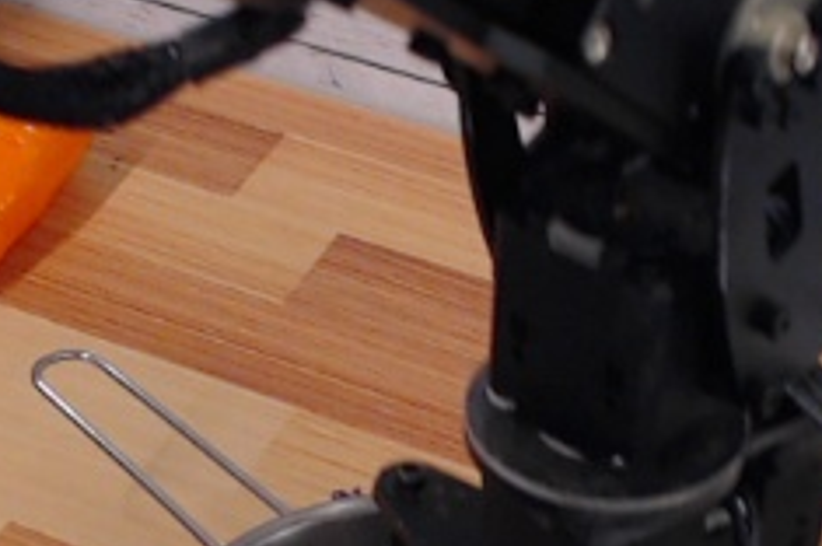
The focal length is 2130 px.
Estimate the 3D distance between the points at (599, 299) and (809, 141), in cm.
3.3
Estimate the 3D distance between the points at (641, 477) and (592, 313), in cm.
2.5
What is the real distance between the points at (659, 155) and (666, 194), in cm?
1.0
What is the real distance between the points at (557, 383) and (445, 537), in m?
0.065
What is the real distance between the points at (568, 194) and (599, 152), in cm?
1.2
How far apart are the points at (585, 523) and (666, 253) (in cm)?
4.0
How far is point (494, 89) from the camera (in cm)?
27.7
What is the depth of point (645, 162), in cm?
28.4
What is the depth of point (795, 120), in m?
0.254
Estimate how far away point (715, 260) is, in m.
0.259
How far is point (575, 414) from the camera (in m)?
0.285
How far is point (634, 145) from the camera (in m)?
0.288
